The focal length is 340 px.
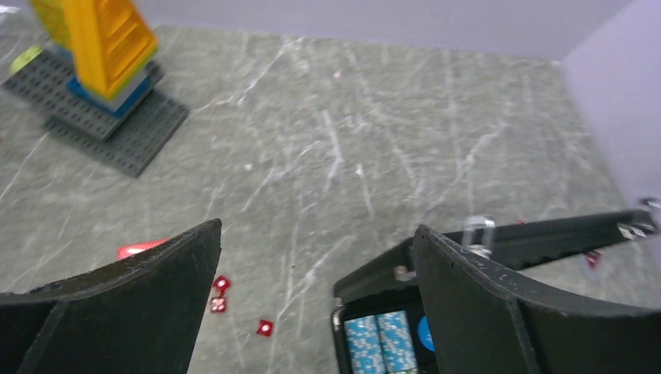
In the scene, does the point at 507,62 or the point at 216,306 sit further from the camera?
the point at 507,62

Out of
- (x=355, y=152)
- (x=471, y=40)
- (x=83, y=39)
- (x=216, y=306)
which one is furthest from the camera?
(x=471, y=40)

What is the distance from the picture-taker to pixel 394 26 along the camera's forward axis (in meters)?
0.67

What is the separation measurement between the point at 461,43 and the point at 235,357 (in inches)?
29.38

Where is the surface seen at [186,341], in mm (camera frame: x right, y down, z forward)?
(-49, 52, 114)

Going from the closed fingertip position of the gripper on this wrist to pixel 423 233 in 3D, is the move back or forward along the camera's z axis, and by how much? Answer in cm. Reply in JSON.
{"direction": "back", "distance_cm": 1.8}

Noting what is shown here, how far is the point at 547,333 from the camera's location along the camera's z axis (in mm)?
56

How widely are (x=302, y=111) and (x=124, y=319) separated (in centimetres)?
51.2

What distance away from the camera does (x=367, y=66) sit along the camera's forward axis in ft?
2.13

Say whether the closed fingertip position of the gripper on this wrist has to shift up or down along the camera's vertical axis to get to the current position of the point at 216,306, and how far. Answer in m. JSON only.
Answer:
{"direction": "down", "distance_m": 0.125}

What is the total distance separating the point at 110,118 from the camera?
0.42m

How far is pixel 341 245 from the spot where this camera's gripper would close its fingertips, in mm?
351

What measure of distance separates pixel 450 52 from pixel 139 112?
0.63 meters

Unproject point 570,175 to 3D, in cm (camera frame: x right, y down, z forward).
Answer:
(50.6, -2.8, 69.8)

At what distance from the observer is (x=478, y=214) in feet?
1.93

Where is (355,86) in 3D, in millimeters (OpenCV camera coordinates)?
(48, -191, 622)

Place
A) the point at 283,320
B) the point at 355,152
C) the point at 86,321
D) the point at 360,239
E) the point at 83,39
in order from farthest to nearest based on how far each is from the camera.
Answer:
the point at 355,152 > the point at 360,239 > the point at 283,320 > the point at 83,39 > the point at 86,321

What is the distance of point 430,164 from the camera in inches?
23.68

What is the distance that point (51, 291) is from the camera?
0.238 ft

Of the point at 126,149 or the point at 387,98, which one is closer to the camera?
the point at 126,149

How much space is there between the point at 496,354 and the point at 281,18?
640mm

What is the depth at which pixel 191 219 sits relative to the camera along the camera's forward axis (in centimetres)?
44.8

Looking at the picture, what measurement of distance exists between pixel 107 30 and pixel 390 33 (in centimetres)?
51.5

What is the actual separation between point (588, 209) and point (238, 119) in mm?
700

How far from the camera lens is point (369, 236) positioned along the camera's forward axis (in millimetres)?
512

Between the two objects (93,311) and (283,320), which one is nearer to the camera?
(93,311)

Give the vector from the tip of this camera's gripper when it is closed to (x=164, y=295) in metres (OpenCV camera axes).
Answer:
(-0.042, 0.014, -0.051)
